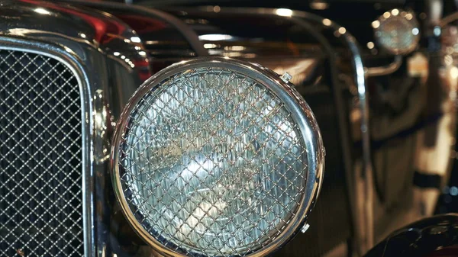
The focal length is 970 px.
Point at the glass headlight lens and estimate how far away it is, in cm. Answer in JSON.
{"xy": [397, 31], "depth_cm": 270.6}
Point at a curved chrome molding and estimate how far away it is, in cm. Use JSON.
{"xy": [363, 107], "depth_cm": 259.5}
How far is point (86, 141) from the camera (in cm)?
201.8
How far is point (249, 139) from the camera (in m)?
1.888
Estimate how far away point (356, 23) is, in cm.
270.9
